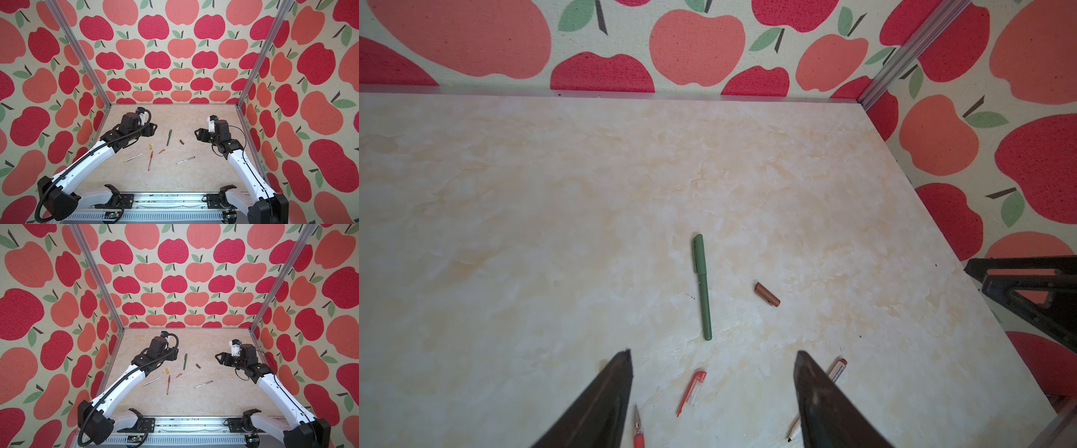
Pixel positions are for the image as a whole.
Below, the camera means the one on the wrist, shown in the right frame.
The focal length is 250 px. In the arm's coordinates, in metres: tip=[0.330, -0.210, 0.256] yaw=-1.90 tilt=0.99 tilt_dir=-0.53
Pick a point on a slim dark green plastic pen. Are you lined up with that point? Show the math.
Slim dark green plastic pen: pixel (702, 286)
Spot straight below the gripper: (654, 361)
Gap right in the image ~ 0.056 m
Gap up in the image ~ 0.086 m
Image right, in the arm's axes = (cos(yaw), sin(yaw)) = (cos(-1.90), sin(-1.90)) = (-0.323, -0.946)
Image up, in the arm's axes = (-sin(yaw), cos(yaw)) = (0.946, -0.323)
Move = gap right * image right + gap up * image up = 0.056 * (-0.323, -0.946) + 0.086 * (0.946, -0.323) = (0.063, -0.081) m
Target = tip + move = (0.330, -0.210) + (0.063, -0.081) = (0.393, -0.291) m
Distance to move = sqrt(0.063**2 + (-0.081)**2) = 0.103 m
Lined up (within 0.02 m)? 0.103 >= 0.02, so no
